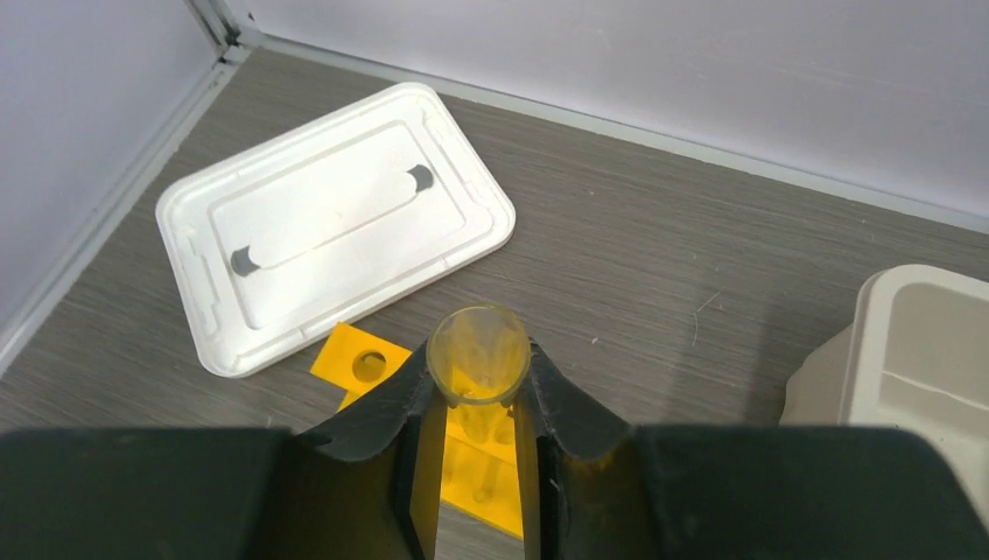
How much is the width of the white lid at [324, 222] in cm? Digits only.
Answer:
29.3
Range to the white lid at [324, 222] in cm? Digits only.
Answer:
47.3
